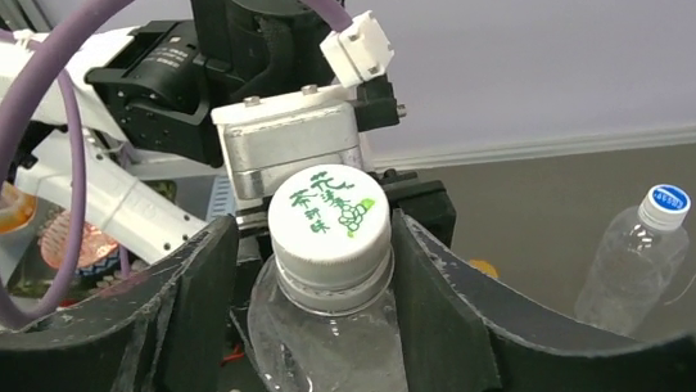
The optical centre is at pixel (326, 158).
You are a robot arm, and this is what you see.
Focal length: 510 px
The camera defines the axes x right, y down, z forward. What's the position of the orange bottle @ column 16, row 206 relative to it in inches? -18.2, 2.8, 29.3
